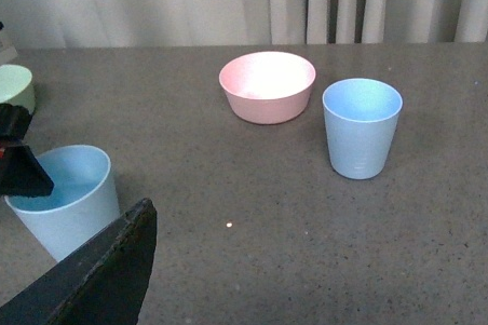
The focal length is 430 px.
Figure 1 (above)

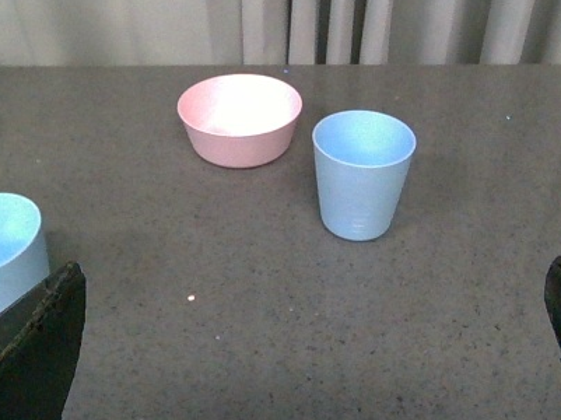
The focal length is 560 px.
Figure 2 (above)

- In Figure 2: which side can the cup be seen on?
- right
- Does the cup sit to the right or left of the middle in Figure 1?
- right
